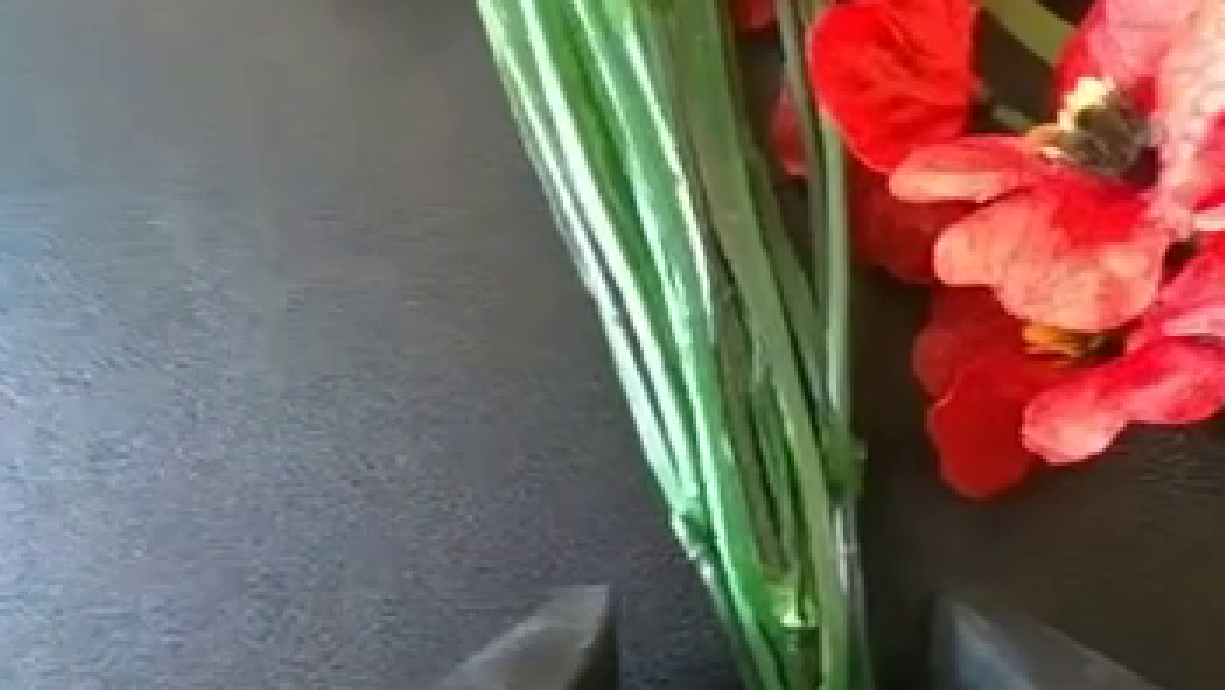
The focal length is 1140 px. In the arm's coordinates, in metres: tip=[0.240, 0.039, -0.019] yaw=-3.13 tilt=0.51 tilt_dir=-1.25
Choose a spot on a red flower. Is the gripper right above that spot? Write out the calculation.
Red flower: at (894, 36)
Going straight down, the gripper lands at: (791, 649)
Gap right in the image ≈ 0.012 m
Gap up in the image ≈ 0.051 m
Image right, in the arm's axes = (cos(yaw), sin(yaw)) = (cos(-3.13), sin(-3.13)) = (-1.000, -0.012)
Image up, in the arm's axes = (-sin(yaw), cos(yaw)) = (0.012, -1.000)
Move = gap right · image right + gap up · image up = 0.012 · (-1.000, -0.012) + 0.051 · (0.012, -1.000) = (-0.011, -0.051) m
Target = tip + move = (0.240, 0.039) + (-0.011, -0.051) = (0.229, -0.012) m
Length of the move = √((-0.011)² + (-0.051)²) = 0.052 m
Lined up (within 0.02 m)? 0.052 ≥ 0.02, so no
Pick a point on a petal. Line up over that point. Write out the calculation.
Petal: at (1174, 383)
Going straight down, the gripper lands at: (791, 649)
Gap right in the image ≈ 0.032 m
Gap up in the image ≈ 0.022 m
Image right, in the arm's axes = (cos(yaw), sin(yaw)) = (cos(-3.13), sin(-3.13)) = (-1.000, -0.012)
Image up, in the arm's axes = (-sin(yaw), cos(yaw)) = (0.012, -1.000)
Move = gap right · image right + gap up · image up = 0.032 · (-1.000, -0.012) + 0.022 · (0.012, -1.000) = (-0.032, -0.022) m
Target = tip + move = (0.240, 0.039) + (-0.032, -0.022) = (0.208, 0.017) m
Length of the move = √((-0.032)² + (-0.022)²) = 0.039 m
Lined up to begin with (within 0.02 m)? 0.039 ≥ 0.02, so no
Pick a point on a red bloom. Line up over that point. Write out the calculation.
Red bloom: at (1086, 190)
Going straight down, the gripper lands at: (791, 649)
Gap right in the image ≈ 0.025 m
Gap up in the image ≈ 0.037 m
Image right, in the arm's axes = (cos(yaw), sin(yaw)) = (cos(-3.13), sin(-3.13)) = (-1.000, -0.012)
Image up, in the arm's axes = (-sin(yaw), cos(yaw)) = (0.012, -1.000)
Move = gap right · image right + gap up · image up = 0.025 · (-1.000, -0.012) + 0.037 · (0.012, -1.000) = (-0.025, -0.037) m
Target = tip + move = (0.240, 0.039) + (-0.025, -0.037) = (0.215, 0.002) m
Length of the move = √((-0.025)² + (-0.037)²) = 0.045 m
Lined up to begin with (within 0.02 m)? 0.045 ≥ 0.02, so no
